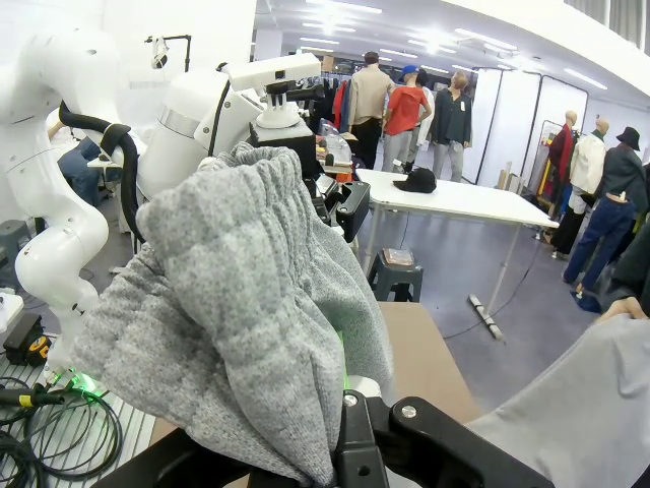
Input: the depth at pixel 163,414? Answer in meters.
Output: Roughly 0.073 m.
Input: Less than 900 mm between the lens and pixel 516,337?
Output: No
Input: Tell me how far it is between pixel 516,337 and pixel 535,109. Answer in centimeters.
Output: Just about 371.0 cm.
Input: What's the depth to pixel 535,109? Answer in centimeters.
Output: Pixel 535,109 sits about 430.2 cm away.
